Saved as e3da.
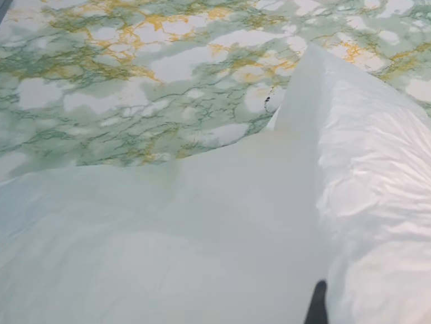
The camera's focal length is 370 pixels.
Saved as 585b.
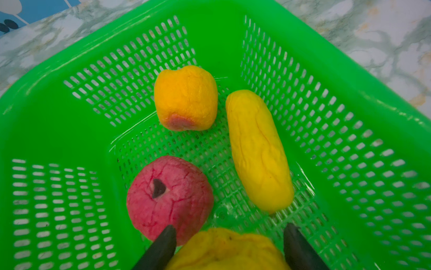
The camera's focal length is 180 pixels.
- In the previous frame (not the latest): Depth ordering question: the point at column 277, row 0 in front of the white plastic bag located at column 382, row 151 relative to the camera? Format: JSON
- {"result": false}
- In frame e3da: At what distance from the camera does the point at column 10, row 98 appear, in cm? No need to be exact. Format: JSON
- {"result_cm": 48}
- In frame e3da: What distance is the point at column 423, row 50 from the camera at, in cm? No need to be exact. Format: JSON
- {"result_cm": 47}
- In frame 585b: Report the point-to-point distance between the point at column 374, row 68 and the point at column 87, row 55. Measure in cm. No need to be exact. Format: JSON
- {"result_cm": 32}
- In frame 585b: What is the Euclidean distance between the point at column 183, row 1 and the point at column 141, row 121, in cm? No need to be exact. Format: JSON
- {"result_cm": 14}
